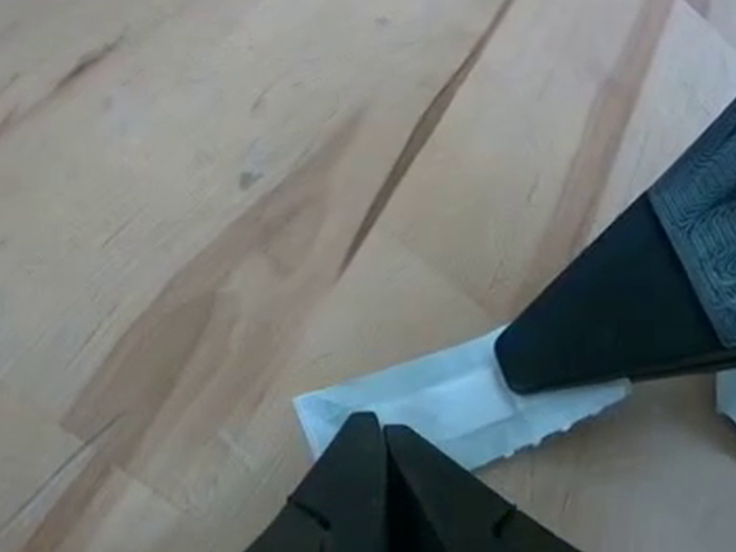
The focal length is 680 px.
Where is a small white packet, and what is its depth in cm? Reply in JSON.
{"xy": [442, 394], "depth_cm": 11.8}
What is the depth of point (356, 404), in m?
0.11
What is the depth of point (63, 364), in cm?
9.4
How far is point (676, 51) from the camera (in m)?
0.19
